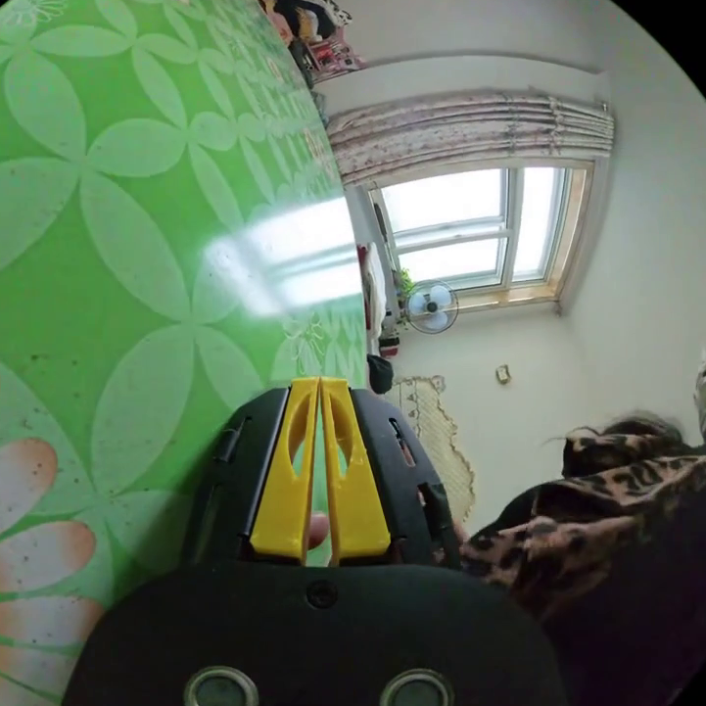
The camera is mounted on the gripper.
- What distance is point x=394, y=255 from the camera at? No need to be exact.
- 12ft
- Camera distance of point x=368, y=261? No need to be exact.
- 5ft
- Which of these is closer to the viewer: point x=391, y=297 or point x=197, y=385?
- point x=197, y=385
